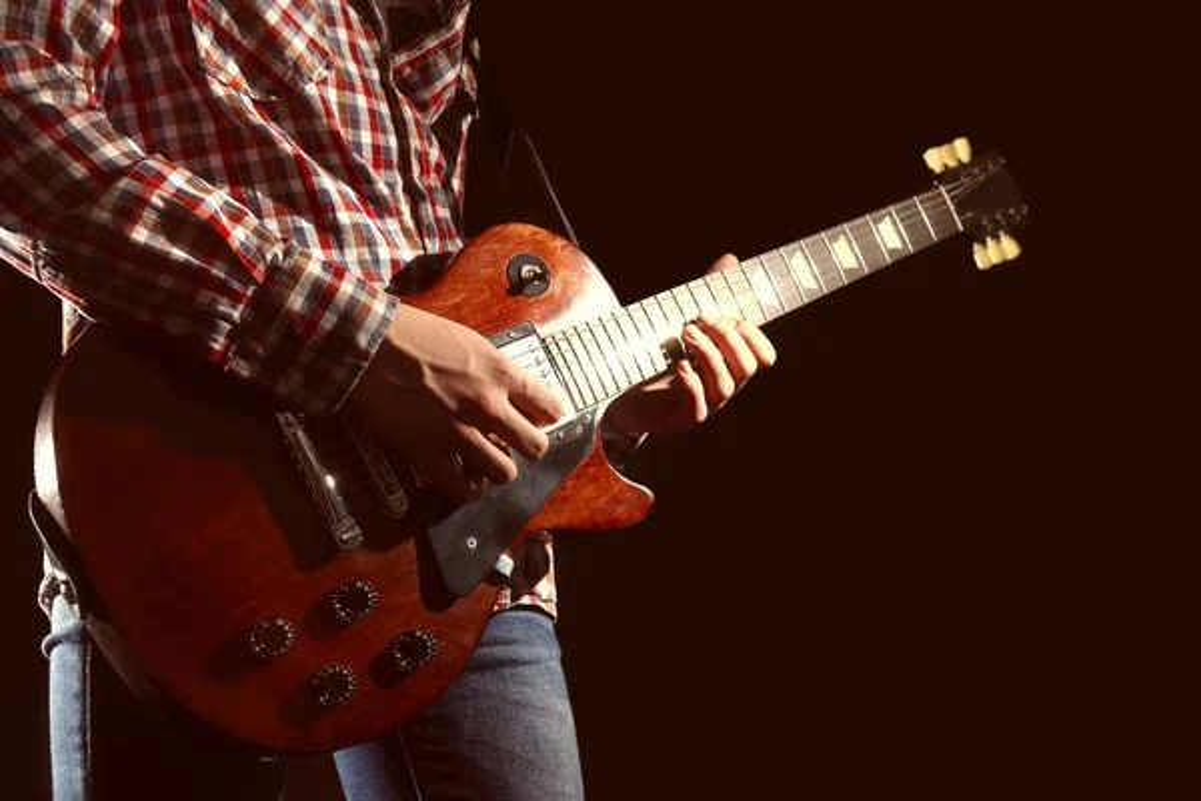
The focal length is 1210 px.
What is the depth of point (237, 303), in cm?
74.3
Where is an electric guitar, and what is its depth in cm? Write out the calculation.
Position in the image: (351, 531)
Endpoints: (87, 611), (1015, 187)
Span in the image = sqrt((1015 - 87)**2 + (611 - 187)**2) = 1020 px
True span ~ 65.2 cm
Distance from the camera = focal length * true span / span in the image = 1210 * 65.2 / 1020 = 77.3 cm
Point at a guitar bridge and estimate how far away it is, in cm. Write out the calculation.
Position in the image: (321, 485)
Endpoints: (285, 413), (355, 547)
Span in the image = sqrt((355 - 285)**2 + (547 - 413)**2) = 151 px
True span ~ 9.7 cm
Distance from the camera = focal length * true span / span in the image = 1210 * 9.7 / 151 = 77.7 cm
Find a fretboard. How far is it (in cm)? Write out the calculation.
Position in the image: (743, 297)
Endpoints: (559, 373), (951, 209)
Span in the image = sqrt((951 - 559)**2 + (373 - 209)**2) = 425 px
True span ~ 37.8 cm
Distance from the camera = focal length * true span / span in the image = 1210 * 37.8 / 425 = 107.6 cm
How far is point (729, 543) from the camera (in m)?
1.450
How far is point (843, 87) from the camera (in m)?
1.413
